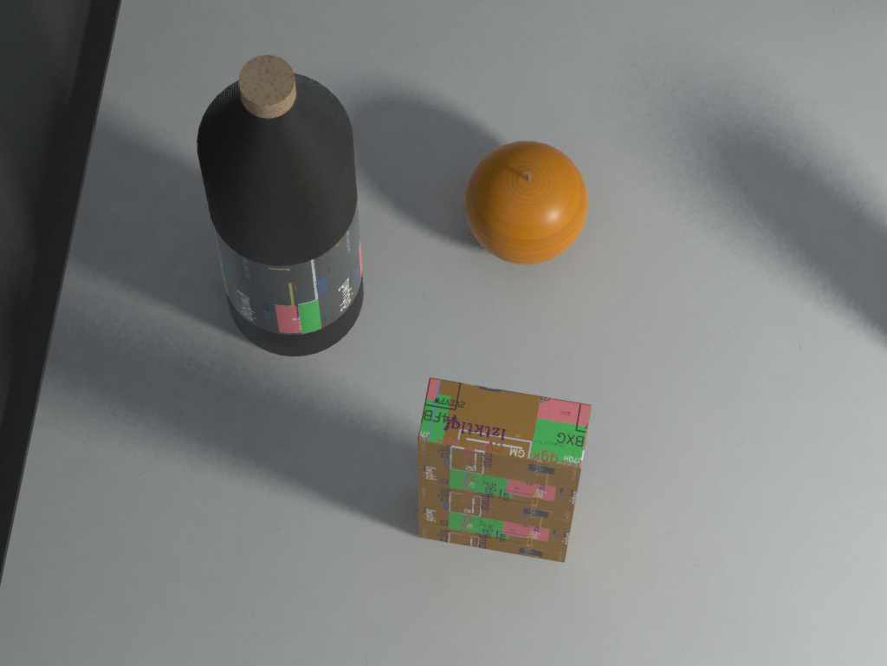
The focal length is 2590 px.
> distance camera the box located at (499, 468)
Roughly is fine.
5 feet.
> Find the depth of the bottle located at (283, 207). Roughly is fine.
5 feet.
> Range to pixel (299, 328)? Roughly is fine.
5 feet.
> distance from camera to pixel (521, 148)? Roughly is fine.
5 feet.
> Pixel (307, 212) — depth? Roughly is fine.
5 feet.
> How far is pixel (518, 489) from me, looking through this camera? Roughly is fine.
5 feet.
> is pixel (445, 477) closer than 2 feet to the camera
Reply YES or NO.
NO.
